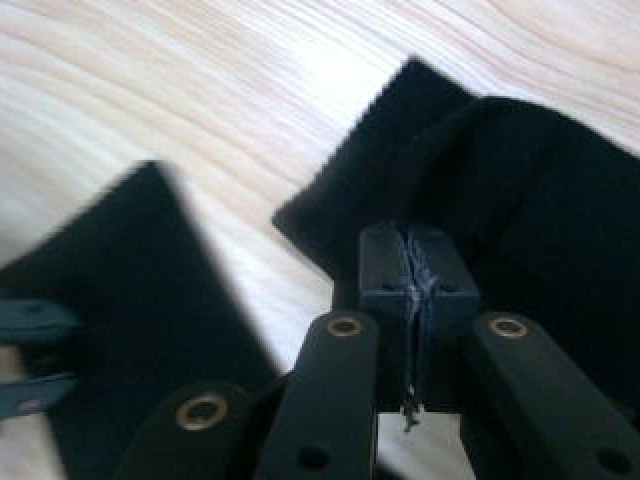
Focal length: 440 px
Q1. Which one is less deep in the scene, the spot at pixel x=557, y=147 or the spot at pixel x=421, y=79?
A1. spot at pixel x=557, y=147

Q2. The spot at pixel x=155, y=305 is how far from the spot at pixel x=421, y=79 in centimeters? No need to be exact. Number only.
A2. 11

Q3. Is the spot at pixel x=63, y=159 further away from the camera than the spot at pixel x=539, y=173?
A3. yes

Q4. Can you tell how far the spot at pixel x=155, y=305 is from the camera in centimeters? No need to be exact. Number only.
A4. 14

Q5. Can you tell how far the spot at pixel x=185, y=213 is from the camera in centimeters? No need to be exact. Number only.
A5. 15

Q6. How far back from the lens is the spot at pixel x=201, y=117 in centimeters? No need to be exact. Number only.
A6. 16

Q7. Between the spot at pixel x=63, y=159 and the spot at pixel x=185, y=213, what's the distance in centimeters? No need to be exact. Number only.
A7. 6

